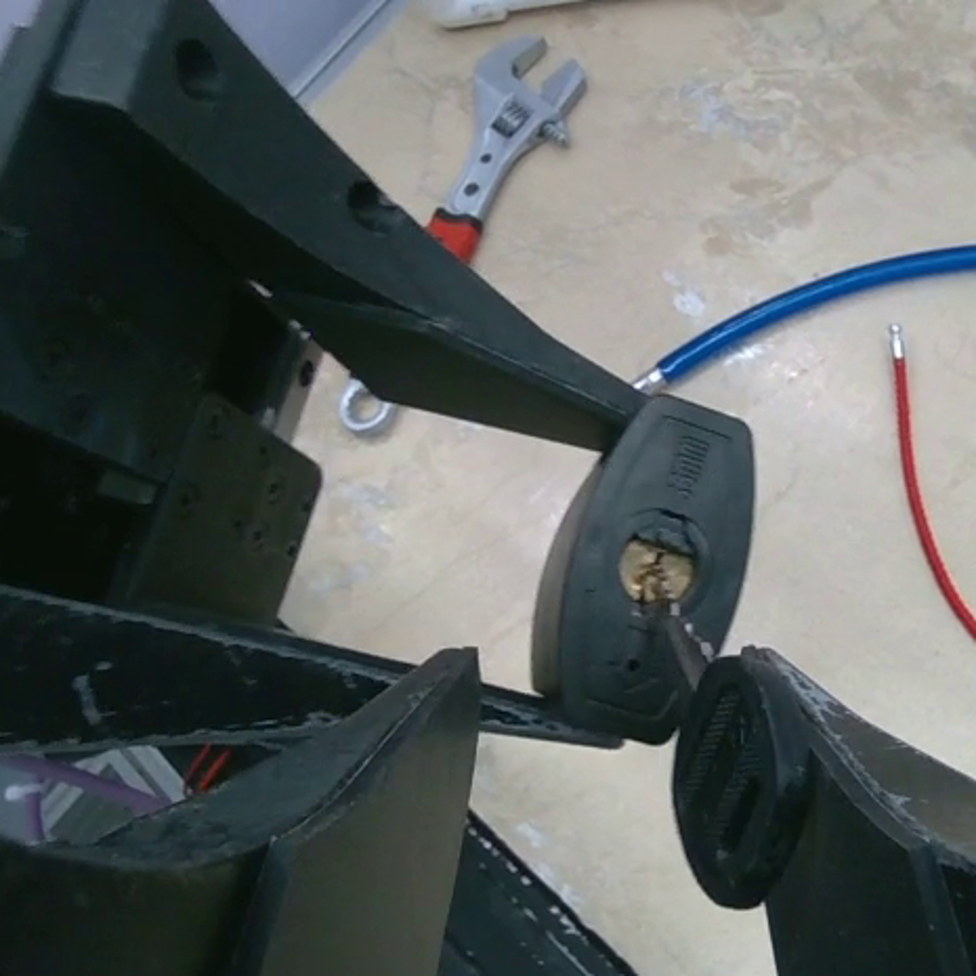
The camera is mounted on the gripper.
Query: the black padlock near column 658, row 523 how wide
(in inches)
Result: Something like 1.2 in.
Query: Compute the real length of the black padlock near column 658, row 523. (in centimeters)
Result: Looks like 5.5 cm.
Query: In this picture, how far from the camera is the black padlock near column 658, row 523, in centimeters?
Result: 14.9 cm, roughly.
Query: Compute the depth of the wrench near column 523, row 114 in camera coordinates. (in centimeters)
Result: It's about 51.3 cm away.
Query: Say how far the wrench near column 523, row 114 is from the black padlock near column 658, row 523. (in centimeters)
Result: I get 43.4 cm.
